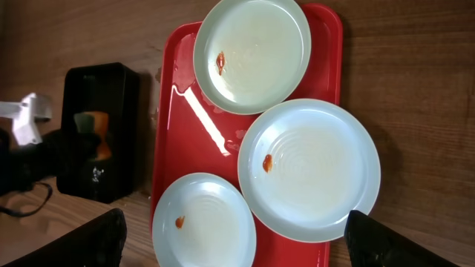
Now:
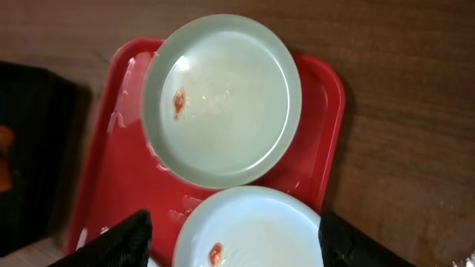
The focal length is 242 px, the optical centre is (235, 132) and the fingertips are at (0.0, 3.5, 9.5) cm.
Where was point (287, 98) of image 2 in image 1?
[301, 38]
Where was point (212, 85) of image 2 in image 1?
[243, 43]
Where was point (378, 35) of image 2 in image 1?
out of view
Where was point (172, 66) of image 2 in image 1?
[212, 36]
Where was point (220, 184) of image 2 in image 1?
[262, 109]
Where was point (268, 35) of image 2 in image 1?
out of view
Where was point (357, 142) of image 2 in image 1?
[357, 56]
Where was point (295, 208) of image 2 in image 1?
[322, 110]
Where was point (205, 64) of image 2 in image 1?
[236, 29]
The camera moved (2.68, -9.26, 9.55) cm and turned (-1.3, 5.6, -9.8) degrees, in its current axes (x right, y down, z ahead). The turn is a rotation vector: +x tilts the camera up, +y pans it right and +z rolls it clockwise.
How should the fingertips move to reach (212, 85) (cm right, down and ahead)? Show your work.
Match in image 1: (243, 43)
Lens distortion: small
With the camera's turn undone = (243, 43) rotated by (1.3, -5.6, 9.8) degrees = (235, 38)
Shift in y = 38 - 85 = -47 px
Pixels from centre = 38 - 132 = -94 px
Depth = (focal length * move down - pixels from centre * move ahead) / shift = (242 * (-9.26) - (-94) * 9.55) / (-47) = (-2240.92 - (-897.7)) / (-47) = -1343.22 / (-47) = 28.6 cm
Right of the camera = (x - centre x) * depth / focal length = (212 - 235) * 28.6 / 242 = -2.7 cm
Down from the camera = (y - centre y) * depth / focal length = (85 - 132) * 28.6 / 242 = -5.6 cm
From the fingertips = (right, down, depth) - fingertips = (-2.7, -5.6, 28.6) - (0.0, 3.5, 9.5) = (-2.7, -9.1, 19.1) cm
Between the fingers? no
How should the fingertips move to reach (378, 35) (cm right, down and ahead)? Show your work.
Match in image 1: out of view, so can't triangulate
Estimated depth ~ 24.4 cm
Right of the camera ~ 14.7 cm
Down from the camera ~ -9.9 cm
From the fingertips = (right, down, depth) - fingertips = (14.7, -9.9, 24.4) - (0.0, 3.5, 9.5) = (14.7, -13.4, 14.9) cm
Between the fingers? no
